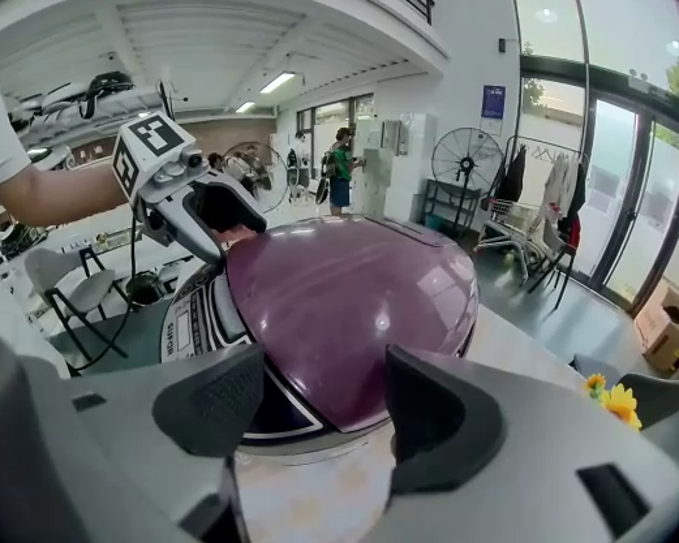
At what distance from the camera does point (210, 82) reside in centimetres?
237.2

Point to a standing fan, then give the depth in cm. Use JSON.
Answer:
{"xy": [467, 166], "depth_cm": 183.8}

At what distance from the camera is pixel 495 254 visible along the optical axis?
2.327 meters

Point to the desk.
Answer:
(306, 511)

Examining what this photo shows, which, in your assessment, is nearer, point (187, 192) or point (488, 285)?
point (187, 192)

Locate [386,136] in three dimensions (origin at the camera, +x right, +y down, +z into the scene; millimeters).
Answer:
(750, -2035, 2580)

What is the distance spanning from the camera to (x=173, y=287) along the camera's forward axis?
1565 millimetres

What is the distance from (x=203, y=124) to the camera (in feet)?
12.839

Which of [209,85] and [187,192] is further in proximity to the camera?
[209,85]

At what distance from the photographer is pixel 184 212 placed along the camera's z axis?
6.70 inches

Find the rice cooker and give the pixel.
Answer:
(197, 315)

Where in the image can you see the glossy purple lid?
[355,284]

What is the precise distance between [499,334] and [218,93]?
5857 mm

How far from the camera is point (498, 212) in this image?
2.207 m

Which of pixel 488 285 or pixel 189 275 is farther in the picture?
pixel 488 285

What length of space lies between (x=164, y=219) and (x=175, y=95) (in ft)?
18.124

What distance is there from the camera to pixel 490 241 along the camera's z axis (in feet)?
7.332

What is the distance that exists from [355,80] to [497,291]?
172.61 inches

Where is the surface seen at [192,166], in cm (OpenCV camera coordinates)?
(-18.0, -12.8, 18.4)

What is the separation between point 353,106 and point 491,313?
493.4 centimetres

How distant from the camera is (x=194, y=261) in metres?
0.593
